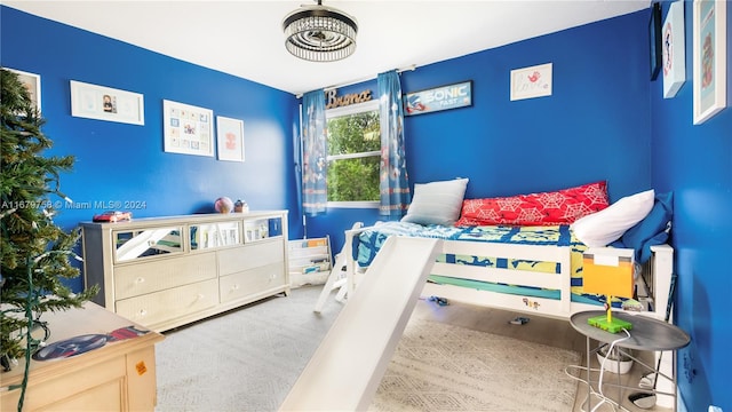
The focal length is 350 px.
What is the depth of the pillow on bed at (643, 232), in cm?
175.8
